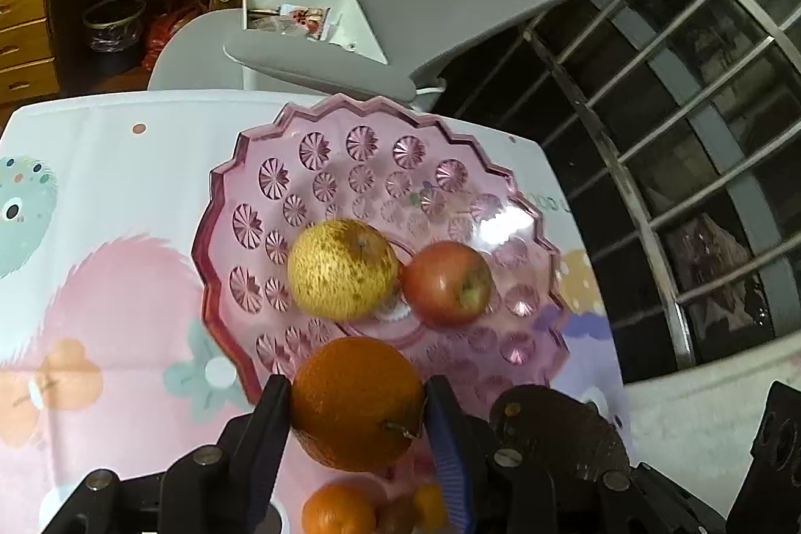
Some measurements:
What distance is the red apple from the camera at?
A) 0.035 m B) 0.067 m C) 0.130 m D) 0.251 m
D) 0.251 m
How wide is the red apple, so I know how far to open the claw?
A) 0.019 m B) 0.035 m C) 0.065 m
C) 0.065 m
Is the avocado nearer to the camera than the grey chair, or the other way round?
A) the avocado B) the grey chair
A) the avocado
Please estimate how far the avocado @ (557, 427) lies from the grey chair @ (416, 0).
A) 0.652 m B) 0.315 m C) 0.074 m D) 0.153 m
A) 0.652 m
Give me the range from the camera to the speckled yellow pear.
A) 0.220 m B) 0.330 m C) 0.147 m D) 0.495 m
A) 0.220 m
